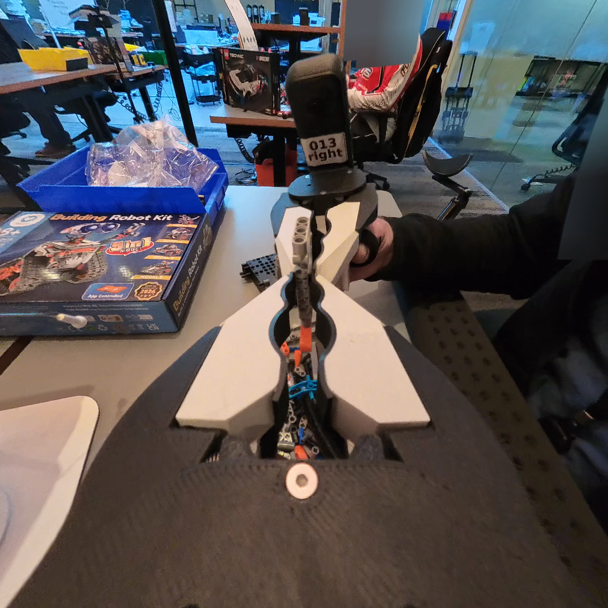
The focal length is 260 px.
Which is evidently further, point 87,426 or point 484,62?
point 484,62

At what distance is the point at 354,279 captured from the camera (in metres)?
0.305

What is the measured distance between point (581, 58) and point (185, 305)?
12.829 ft

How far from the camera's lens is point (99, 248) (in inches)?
14.53

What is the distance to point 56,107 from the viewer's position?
8.361 ft

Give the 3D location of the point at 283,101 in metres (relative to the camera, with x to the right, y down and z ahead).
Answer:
(-0.128, -1.289, 1.626)

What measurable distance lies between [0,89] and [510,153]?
4602 mm

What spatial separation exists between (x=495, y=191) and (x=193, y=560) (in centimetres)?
321.3

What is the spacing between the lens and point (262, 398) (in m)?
0.069

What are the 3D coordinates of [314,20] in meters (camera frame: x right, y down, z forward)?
(0.173, -4.631, 4.161)

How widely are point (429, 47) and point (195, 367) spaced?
219.2 centimetres

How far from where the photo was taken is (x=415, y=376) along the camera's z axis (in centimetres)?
7.5

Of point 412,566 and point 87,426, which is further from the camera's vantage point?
point 87,426

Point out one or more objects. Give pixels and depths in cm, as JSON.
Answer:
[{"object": "beam", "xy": [301, 238], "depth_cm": 13.0}, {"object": "black perforated plate", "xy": [260, 266], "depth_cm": 40.9}, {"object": "blue kit box", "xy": [98, 263], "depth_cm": 34.5}, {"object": "grey table", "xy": [138, 362], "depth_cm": 31.3}]

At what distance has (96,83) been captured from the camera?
6.724ft

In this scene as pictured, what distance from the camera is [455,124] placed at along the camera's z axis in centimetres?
347.1

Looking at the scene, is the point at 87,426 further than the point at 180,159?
No

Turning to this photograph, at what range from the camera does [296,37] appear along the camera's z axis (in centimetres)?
202.0
